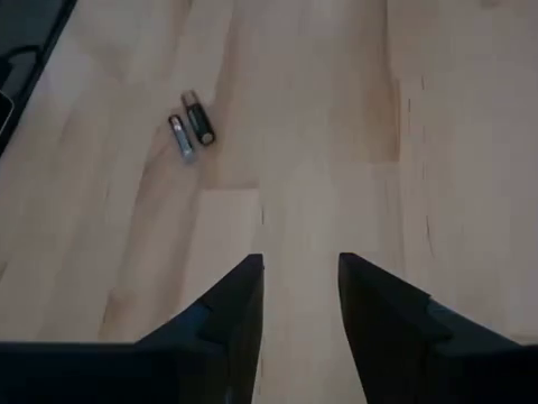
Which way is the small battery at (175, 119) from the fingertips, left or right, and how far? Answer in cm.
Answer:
left 7.9 cm
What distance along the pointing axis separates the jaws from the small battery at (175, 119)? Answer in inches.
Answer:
about 7.6 in
